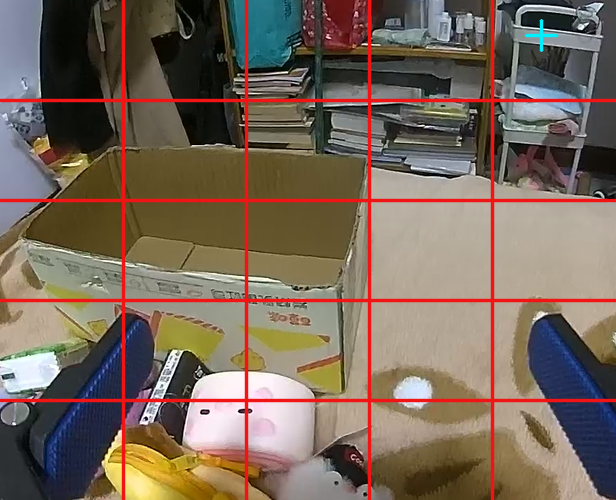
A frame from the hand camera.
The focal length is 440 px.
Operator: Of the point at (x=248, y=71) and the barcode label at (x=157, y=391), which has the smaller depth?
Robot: barcode label at (x=157, y=391)
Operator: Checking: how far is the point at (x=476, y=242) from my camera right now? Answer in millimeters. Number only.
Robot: 423
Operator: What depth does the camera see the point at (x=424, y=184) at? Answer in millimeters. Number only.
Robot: 517
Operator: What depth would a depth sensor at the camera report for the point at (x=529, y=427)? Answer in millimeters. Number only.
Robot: 264
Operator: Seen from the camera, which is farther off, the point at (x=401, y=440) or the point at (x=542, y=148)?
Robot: point at (x=542, y=148)
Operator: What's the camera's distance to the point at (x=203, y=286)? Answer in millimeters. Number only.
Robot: 254
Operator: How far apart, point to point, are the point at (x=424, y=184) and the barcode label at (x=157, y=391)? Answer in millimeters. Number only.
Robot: 383
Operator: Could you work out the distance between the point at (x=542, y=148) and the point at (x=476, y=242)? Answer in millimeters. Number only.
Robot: 953
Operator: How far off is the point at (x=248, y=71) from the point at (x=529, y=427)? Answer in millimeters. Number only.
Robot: 1078
